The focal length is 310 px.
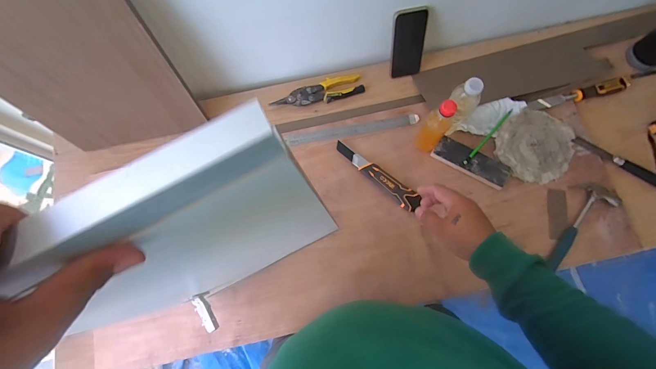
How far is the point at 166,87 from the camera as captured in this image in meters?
0.636

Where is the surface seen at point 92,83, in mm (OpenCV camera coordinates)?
(-469, -201, 614)

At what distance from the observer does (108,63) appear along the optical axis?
57.6cm

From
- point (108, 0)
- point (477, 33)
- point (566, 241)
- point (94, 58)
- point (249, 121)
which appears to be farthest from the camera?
point (477, 33)

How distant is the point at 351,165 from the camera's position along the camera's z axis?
0.747 metres

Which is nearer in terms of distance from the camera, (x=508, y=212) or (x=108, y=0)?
(x=108, y=0)

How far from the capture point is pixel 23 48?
1.715 feet

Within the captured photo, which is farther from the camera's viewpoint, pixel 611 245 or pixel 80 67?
pixel 611 245

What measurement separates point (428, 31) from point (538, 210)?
49.4 centimetres

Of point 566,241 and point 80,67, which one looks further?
point 566,241

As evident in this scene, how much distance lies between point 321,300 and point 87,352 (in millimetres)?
525

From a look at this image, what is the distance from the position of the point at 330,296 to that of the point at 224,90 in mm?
591

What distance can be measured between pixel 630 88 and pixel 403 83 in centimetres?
73.5

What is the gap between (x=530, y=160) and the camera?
29.02 inches

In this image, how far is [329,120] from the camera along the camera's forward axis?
0.800 m

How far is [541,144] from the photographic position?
0.746 meters

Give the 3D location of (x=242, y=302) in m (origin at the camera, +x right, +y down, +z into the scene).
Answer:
(-0.191, 0.263, 0.690)

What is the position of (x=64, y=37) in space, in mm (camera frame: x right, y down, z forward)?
(-444, -246, 519)

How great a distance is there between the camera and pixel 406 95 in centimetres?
80.1

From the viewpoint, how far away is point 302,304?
68.5 cm

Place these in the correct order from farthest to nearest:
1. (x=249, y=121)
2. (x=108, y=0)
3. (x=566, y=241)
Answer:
(x=566, y=241) > (x=108, y=0) > (x=249, y=121)

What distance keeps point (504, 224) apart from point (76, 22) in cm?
92.2

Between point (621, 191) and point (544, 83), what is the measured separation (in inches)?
13.38
